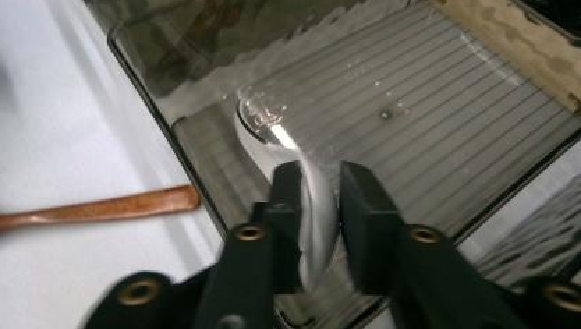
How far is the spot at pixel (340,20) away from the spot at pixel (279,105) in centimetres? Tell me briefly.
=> About 8.0 cm.
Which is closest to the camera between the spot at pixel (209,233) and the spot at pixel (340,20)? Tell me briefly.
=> Should be the spot at pixel (209,233).
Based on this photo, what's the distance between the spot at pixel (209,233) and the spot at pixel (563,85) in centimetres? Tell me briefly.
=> Approximately 26.2 cm.
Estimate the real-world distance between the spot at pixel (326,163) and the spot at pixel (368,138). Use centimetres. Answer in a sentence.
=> I'd say 3.4 cm.
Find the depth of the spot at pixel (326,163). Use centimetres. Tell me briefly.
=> About 19.1 cm from the camera.
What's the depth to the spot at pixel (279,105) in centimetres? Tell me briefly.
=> About 21.1 cm.
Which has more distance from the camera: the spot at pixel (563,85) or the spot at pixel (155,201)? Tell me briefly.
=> Probably the spot at pixel (563,85).
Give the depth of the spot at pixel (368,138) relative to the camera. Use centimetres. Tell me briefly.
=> 19.9 cm or so.
